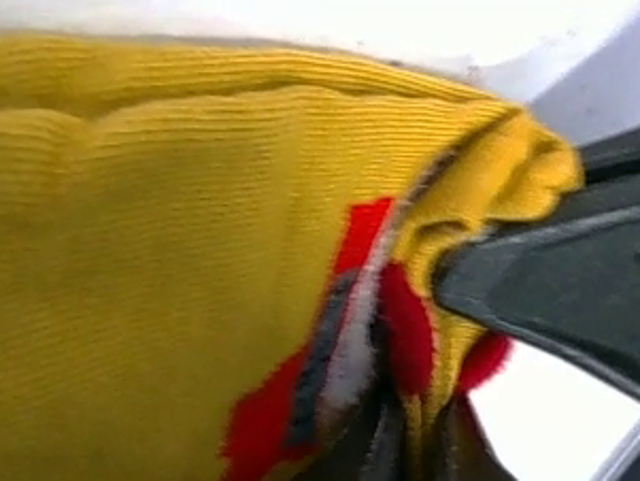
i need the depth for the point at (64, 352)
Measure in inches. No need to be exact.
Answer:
4 in
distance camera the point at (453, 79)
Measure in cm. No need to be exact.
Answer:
13 cm
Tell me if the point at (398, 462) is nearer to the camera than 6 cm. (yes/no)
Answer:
no
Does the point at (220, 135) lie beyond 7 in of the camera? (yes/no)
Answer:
no
